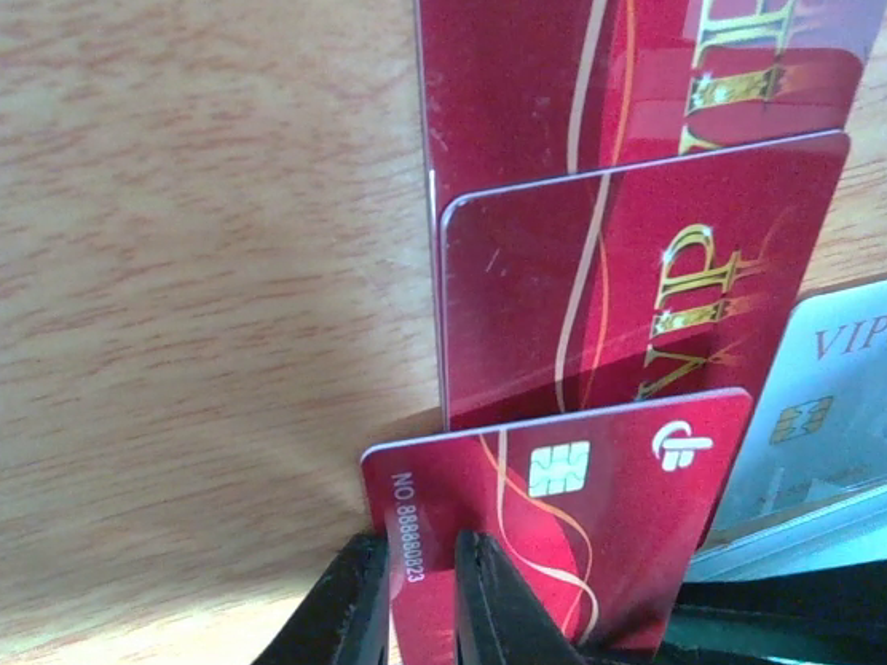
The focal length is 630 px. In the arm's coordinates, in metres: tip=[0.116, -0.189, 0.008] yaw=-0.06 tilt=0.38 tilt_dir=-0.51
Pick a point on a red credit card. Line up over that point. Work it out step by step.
Red credit card: at (567, 512)
Spot straight below the gripper: (418, 559)
Gap right in the picture ≈ 0.024 m
Gap up in the picture ≈ 0.004 m
Picture right, in the arm's axes = (cos(yaw), sin(yaw)) = (cos(-0.06), sin(-0.06)) = (0.998, -0.060)
Picture up, in the arm's axes = (-sin(yaw), cos(yaw)) = (0.060, 0.998)
Move = gap right · picture right + gap up · picture up = 0.024 · (0.998, -0.060) + 0.004 · (0.060, 0.998) = (0.024, 0.003) m
Target = tip + move = (0.116, -0.189) + (0.024, 0.003) = (0.140, -0.186) m
Distance to move = √(0.024² + 0.003²) = 0.024 m
Lined up to begin with (within 0.02 m)? 0.024 ≥ 0.02, so no
